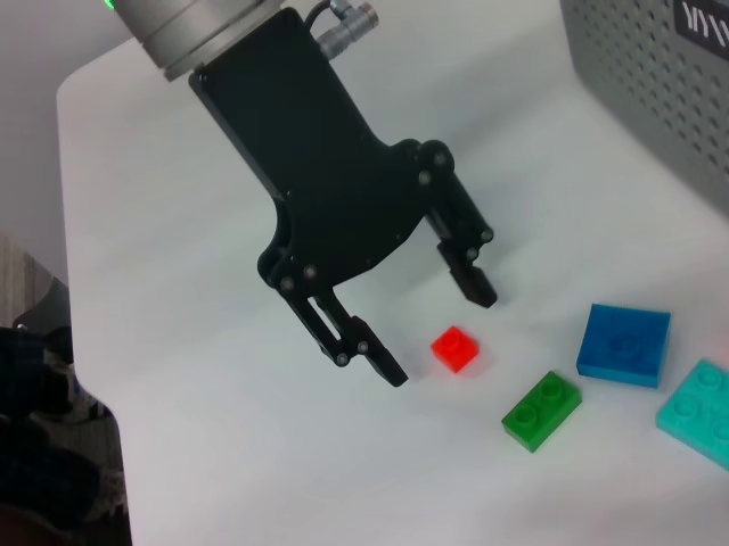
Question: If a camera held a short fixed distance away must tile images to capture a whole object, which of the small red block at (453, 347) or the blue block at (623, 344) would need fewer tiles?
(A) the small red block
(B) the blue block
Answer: A

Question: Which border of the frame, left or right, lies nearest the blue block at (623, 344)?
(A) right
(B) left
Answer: A

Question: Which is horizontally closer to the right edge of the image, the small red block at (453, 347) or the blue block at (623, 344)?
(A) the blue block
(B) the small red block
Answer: A

